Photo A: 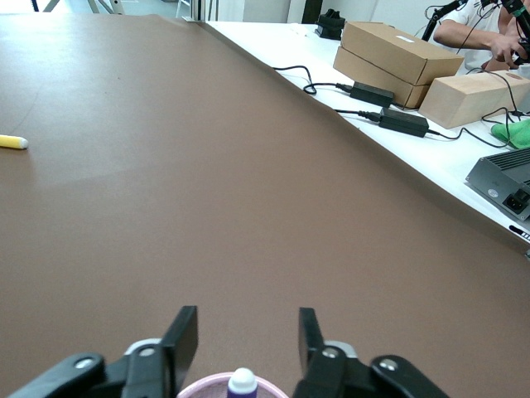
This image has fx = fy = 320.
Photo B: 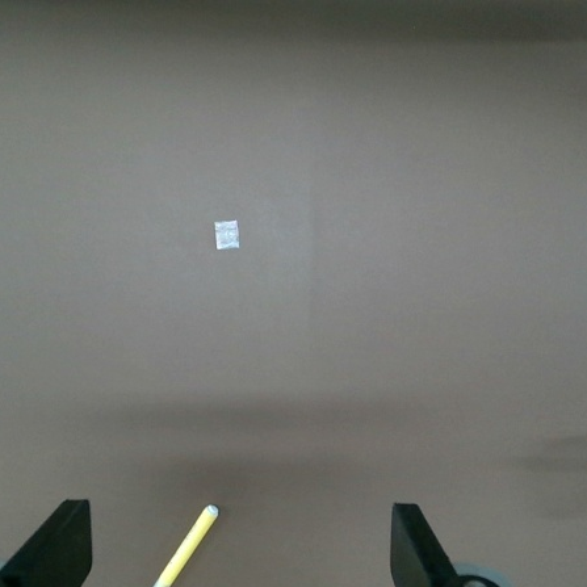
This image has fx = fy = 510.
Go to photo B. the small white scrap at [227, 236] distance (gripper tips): 41.4 cm.
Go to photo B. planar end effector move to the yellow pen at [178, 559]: Left by 9.4 cm, down by 23.0 cm.
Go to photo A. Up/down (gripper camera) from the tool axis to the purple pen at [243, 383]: Down.
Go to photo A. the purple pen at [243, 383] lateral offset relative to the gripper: Left by 0.2 cm.
